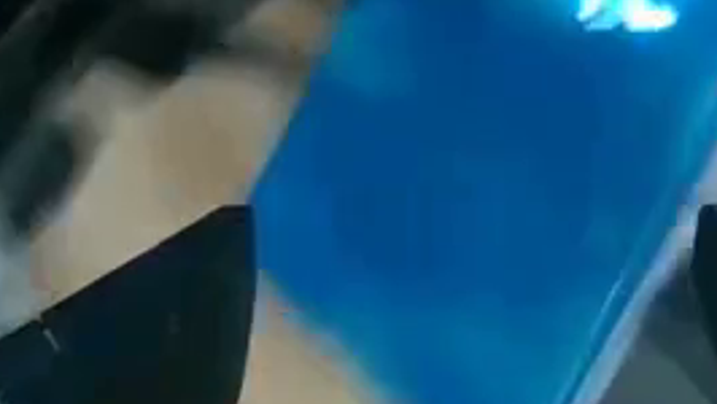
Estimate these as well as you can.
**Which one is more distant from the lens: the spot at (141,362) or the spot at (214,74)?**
spot at (214,74)

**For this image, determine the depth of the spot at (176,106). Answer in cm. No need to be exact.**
34

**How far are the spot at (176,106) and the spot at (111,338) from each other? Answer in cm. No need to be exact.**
28

